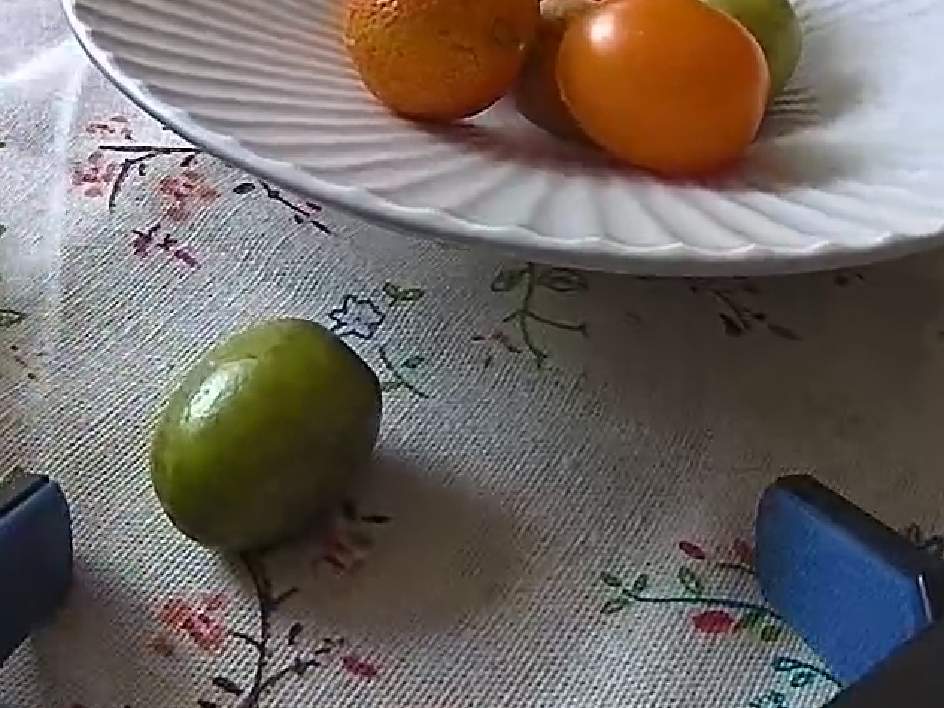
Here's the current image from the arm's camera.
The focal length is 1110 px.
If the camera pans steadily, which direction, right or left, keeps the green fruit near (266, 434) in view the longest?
Left.

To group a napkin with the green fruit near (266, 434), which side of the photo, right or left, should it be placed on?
Left.

